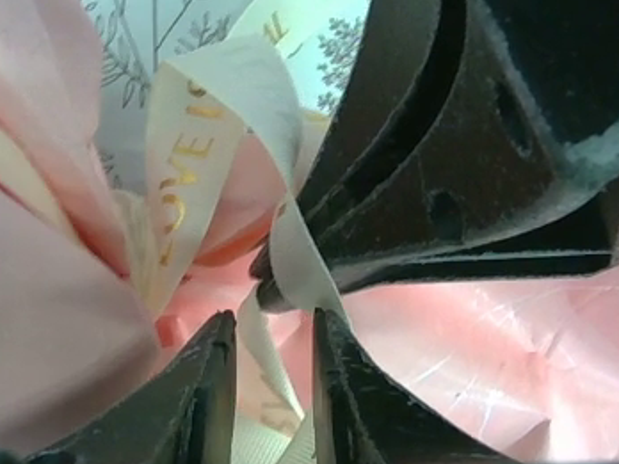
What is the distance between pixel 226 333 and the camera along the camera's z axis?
12.3 cm

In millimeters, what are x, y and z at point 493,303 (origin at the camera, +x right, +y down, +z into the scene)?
(52, 20, 200)

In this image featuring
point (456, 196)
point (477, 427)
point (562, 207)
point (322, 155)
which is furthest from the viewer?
point (477, 427)

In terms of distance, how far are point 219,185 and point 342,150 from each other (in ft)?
0.153

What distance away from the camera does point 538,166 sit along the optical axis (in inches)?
2.62

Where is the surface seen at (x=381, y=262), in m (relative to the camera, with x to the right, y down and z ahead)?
(0.013, 0.005, 0.124)

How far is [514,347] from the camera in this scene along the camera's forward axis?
20.5 cm

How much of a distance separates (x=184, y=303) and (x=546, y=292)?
9.9 centimetres

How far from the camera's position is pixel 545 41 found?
62mm

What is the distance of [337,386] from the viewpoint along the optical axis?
0.097m

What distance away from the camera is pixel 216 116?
160 mm

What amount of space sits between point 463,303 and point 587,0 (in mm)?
145

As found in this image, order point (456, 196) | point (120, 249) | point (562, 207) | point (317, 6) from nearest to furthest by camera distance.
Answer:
point (562, 207)
point (456, 196)
point (120, 249)
point (317, 6)

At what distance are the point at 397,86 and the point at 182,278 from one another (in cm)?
8.3

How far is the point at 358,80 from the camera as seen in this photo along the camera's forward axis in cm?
11.5

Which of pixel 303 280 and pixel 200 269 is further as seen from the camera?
pixel 200 269

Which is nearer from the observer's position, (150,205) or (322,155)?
(322,155)

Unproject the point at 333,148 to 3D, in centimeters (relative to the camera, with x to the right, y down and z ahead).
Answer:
(0.4, -1.5, 12.7)

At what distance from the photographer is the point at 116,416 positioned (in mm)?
85

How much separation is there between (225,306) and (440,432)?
0.332 ft

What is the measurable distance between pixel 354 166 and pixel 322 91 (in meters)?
0.128

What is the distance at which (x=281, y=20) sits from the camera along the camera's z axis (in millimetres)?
236

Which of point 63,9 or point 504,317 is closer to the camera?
point 63,9
